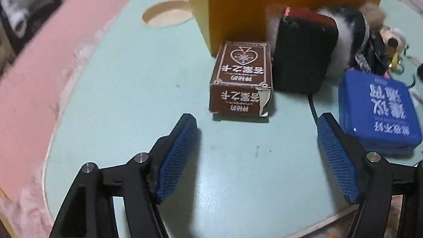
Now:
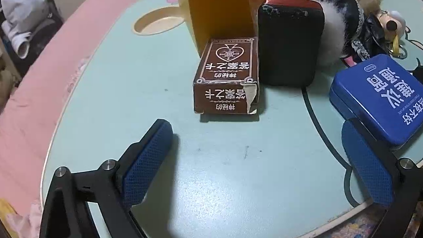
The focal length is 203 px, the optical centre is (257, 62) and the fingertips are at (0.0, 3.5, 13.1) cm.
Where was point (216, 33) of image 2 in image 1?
[229, 34]
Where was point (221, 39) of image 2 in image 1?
[235, 42]
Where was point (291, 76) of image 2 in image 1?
[300, 84]
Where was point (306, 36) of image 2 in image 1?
[319, 49]
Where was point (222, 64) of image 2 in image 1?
[237, 67]
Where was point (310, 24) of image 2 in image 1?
[325, 39]
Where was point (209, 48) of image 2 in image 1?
[224, 49]
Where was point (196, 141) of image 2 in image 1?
[209, 138]
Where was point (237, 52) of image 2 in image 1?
[252, 56]
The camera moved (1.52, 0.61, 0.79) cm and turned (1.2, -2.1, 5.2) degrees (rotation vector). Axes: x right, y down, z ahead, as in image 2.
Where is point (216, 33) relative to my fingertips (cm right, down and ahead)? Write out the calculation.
Same point in image 1: (229, 34)
Lens distortion: too large to triangulate
Depth: about 16.6 cm
Right of the camera = (x - centre x) * depth / focal length = (216 - 257) * 16.6 / 203 = -3.4 cm
Down from the camera = (y - centre y) * depth / focal length = (33 - 62) * 16.6 / 203 = -2.4 cm
Offset = (right, down, depth) - fingertips = (-3.4, -2.4, 16.6) - (0.0, 3.5, 13.1) = (-3.4, -5.9, 3.5) cm
If I closed now, would that point be between the fingertips? no
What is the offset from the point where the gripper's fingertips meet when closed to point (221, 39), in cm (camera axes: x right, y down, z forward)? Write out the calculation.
Same point in image 1: (235, 42)
Lens distortion: small
Without the rotation = (235, 42) rotated by (-1.2, 2.1, -5.2) degrees = (241, 48)
Disparity in x = 241 - 221 = 20 px
Pixels from centre = 241 - 257 = -16 px
Depth = (focal length * move right - pixels from centre * move ahead) / disparity = (203 * 1.52 - (-16) * 0.79) / 20 = (308.56 - (-12.64)) / 20 = 321.2 / 20 = 16.1 cm
Right of the camera = (x - centre x) * depth / focal length = (221 - 257) * 16.1 / 203 = -2.9 cm
Down from the camera = (y - centre y) * depth / focal length = (39 - 62) * 16.1 / 203 = -1.8 cm
Offset = (right, down, depth) - fingertips = (-2.9, -1.8, 16.1) - (0.0, 3.5, 13.1) = (-2.9, -5.3, 3.0) cm
If I closed now, would that point be between the fingertips? no
